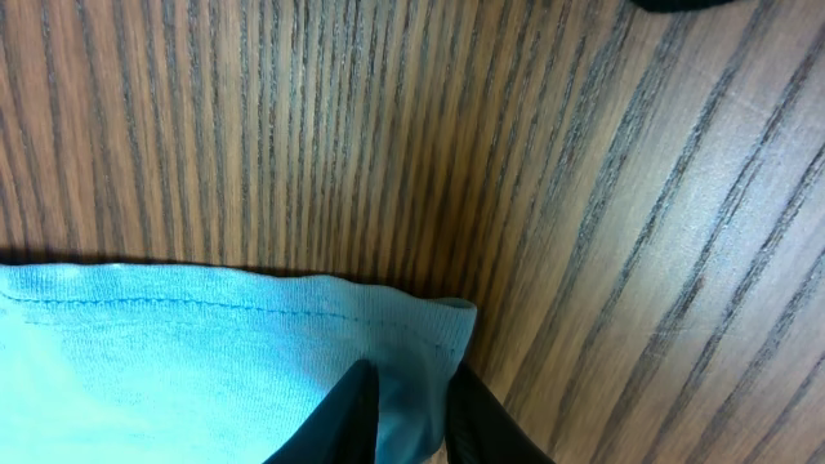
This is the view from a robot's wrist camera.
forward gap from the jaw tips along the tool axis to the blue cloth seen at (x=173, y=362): 8mm
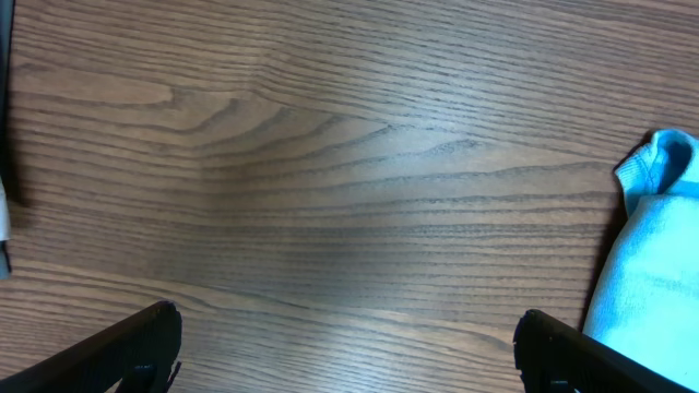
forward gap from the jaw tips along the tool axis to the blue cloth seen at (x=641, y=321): 89mm
